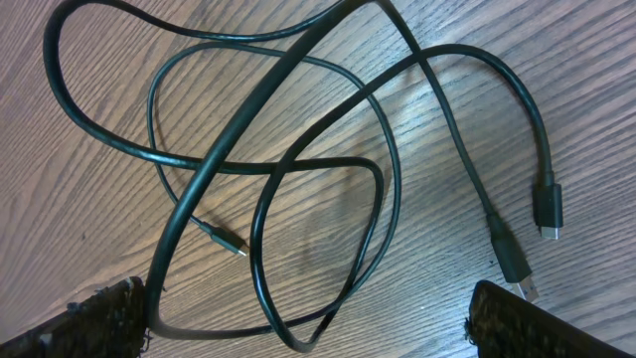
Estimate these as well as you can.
If we only count the gripper's forward direction, how far is the small plug @ 222,237 from the fingertips in inches?
5.1 in.

gap between jaw tips and the black plug @ 511,258 in inches?
5.4 in.

Looking at the image, how far left or right of the fingertips is the small plug @ 222,237 in inches?
Left 2.8 in.

